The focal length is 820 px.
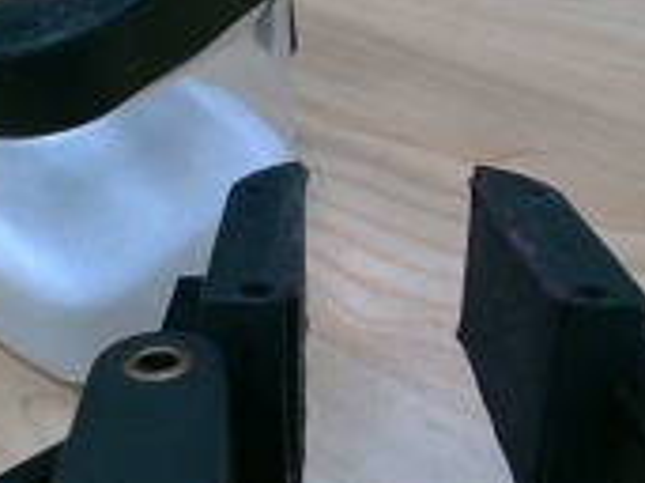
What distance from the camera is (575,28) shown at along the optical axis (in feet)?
0.871

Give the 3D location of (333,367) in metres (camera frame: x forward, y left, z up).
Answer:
(0.171, -0.002, -0.026)

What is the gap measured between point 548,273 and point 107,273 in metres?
0.093

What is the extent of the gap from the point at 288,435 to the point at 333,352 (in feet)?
0.313

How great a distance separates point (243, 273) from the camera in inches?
3.08

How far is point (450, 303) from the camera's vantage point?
0.182 metres

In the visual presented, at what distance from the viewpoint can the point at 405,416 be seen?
0.161m

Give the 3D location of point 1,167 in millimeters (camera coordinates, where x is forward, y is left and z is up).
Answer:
(140, 55, 13)

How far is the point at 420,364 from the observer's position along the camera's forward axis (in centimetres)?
17.1

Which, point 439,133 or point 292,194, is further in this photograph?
point 439,133

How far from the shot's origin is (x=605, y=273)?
8.0 cm

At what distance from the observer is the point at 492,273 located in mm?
93

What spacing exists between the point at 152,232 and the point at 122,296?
0.013 meters

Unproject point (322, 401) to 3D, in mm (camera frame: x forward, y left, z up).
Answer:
(165, 0, -32)

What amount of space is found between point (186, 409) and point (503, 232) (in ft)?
0.134

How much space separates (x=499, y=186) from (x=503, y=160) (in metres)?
0.123

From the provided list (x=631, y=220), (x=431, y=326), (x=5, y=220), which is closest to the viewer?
(x=5, y=220)

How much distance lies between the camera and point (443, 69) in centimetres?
24.9

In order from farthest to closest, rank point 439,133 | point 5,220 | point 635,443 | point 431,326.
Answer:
point 439,133 → point 431,326 → point 5,220 → point 635,443

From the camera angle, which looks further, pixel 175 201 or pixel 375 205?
pixel 375 205

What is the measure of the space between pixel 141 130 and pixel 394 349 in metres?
0.068

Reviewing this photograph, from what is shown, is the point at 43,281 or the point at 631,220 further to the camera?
the point at 631,220

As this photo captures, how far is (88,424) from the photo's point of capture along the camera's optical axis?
0.208ft
